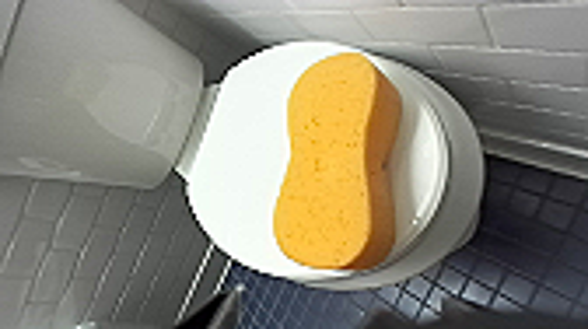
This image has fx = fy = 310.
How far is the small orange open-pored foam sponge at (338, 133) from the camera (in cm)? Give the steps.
Real size ≈ 22.4 cm
Endpoints: (331, 268), (343, 55)
Size in pixels = √((343 - 331)² + (268 - 55)²) = 213 px
Distance = focal length × real size / size in pixels = 310 × 22.4 / 213 = 32.6 cm
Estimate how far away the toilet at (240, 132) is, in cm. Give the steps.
Real size ≈ 35.0 cm
Endpoints: (218, 245), (257, 53)
Size in pixels = √((257 - 218)² + (245 - 53)²) = 196 px
Distance = focal length × real size / size in pixels = 310 × 35.0 / 196 = 55.4 cm
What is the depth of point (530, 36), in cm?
30.0
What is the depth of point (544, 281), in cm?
57.4
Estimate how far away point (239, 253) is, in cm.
48.0
